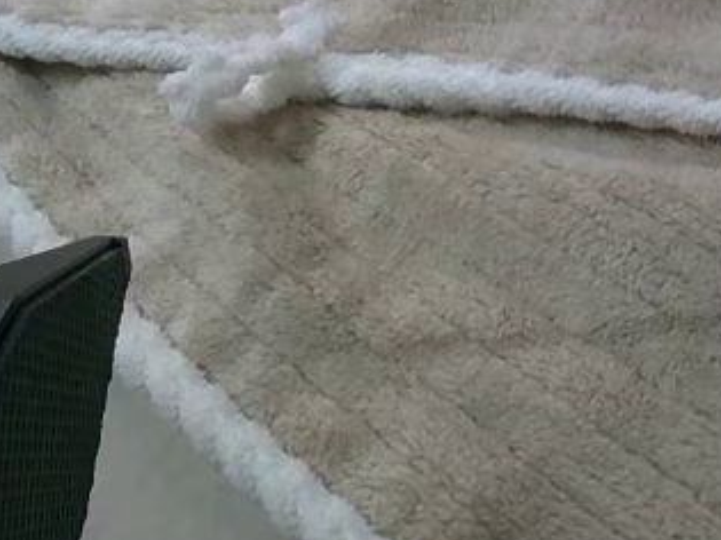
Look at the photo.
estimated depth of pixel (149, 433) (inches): 5.8
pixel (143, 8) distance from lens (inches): 7.8
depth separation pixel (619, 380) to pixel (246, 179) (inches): 1.1
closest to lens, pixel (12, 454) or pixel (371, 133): pixel (12, 454)
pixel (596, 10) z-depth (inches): 7.0
